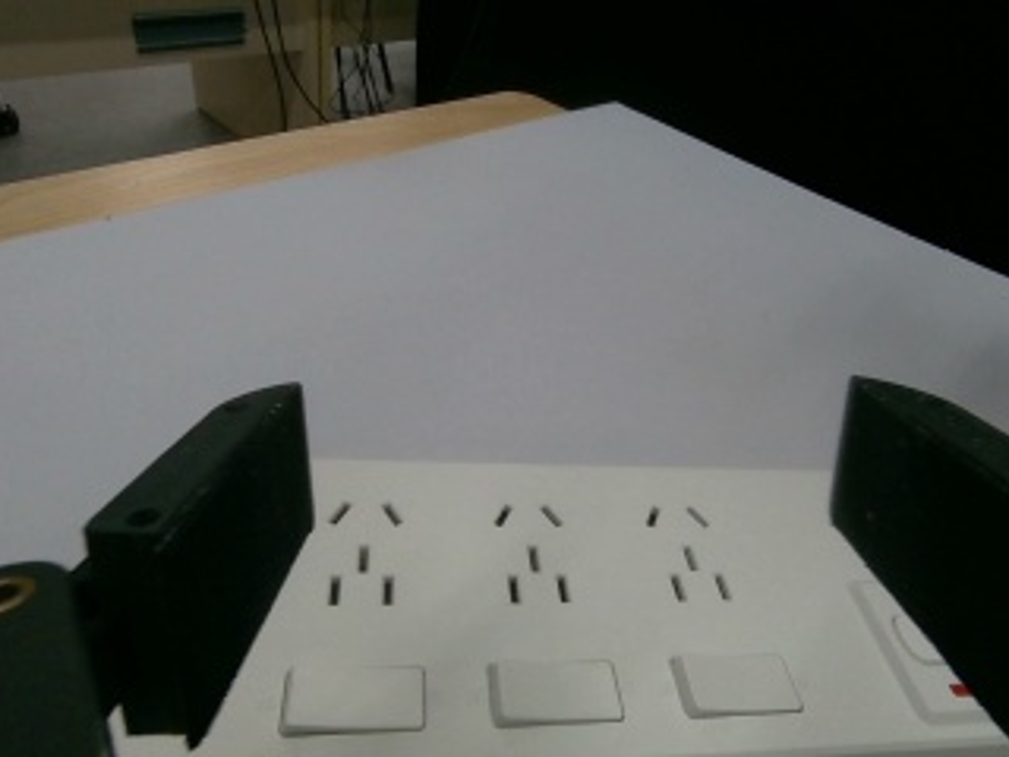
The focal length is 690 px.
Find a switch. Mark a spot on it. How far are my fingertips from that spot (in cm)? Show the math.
Where the fingertips would meet: pixel (560, 424), depth ~ 11.4 cm
Switch: pixel (342, 698), depth ~ 14.5 cm
Forward = object depth - fingertip depth = 14.5 - 11.4 = 3.1 cm
Right of the fingertips ~ -4.4 cm
Down from the fingertips ~ 6.0 cm
Total distance = sqrt(forward**2 + right**2 + down**2) = sqrt(3.1**2 + (-4.4)**2 + 6.0**2) = 8.1 cm
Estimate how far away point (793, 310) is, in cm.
34.8
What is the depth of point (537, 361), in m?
0.28
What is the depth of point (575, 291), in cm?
33.1
